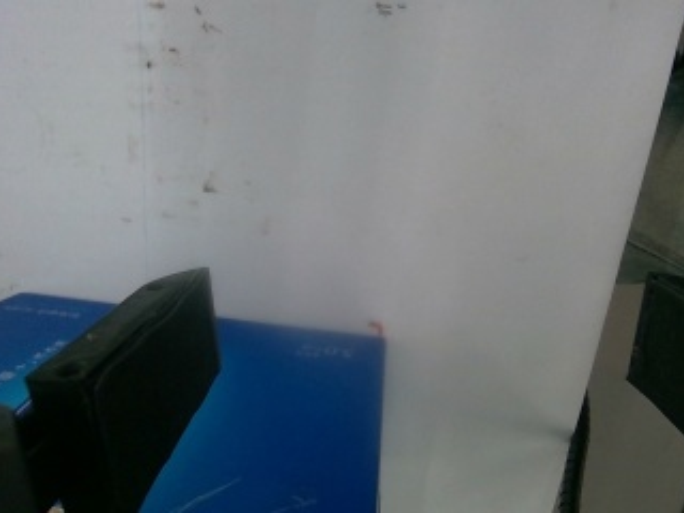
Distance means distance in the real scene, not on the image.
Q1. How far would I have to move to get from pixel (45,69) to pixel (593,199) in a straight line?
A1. 33.0 cm

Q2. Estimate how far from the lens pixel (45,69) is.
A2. 28.1 cm

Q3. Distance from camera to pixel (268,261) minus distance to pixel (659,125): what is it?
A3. -7.1 cm

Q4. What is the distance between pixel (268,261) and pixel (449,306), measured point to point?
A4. 11.9 cm

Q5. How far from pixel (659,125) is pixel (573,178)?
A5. 17.8 cm

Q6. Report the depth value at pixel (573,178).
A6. 26.5 cm

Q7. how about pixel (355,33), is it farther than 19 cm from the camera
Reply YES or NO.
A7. YES

